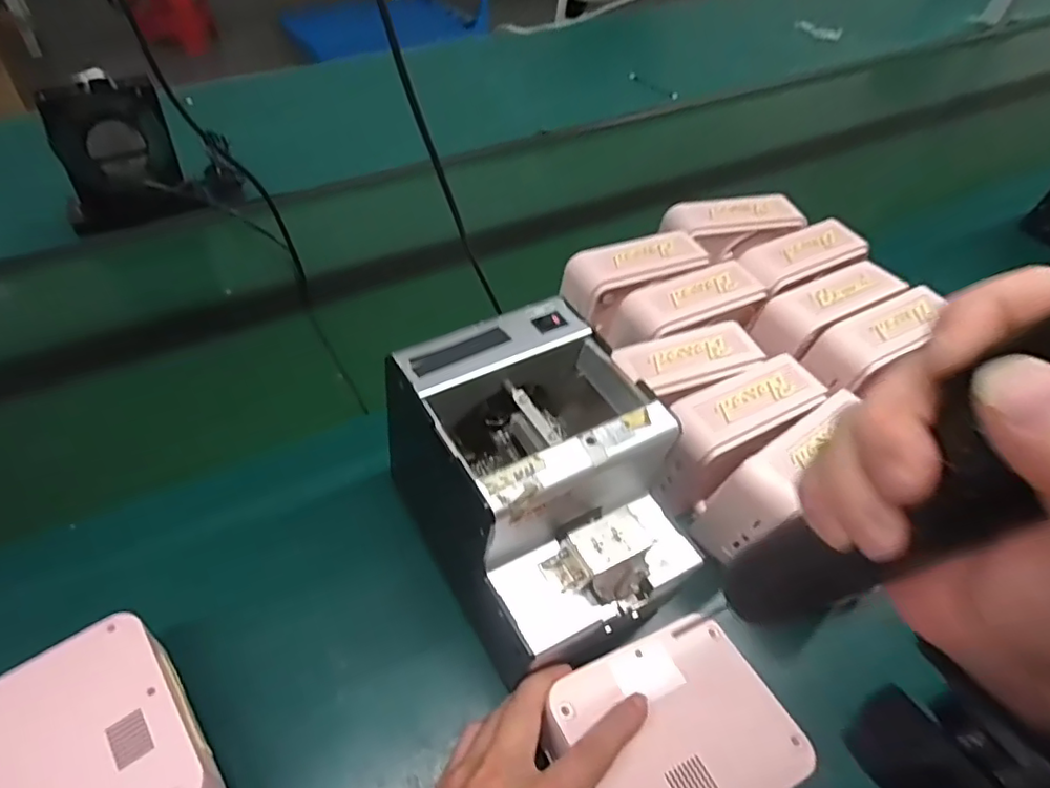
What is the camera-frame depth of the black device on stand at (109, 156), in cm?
68.0
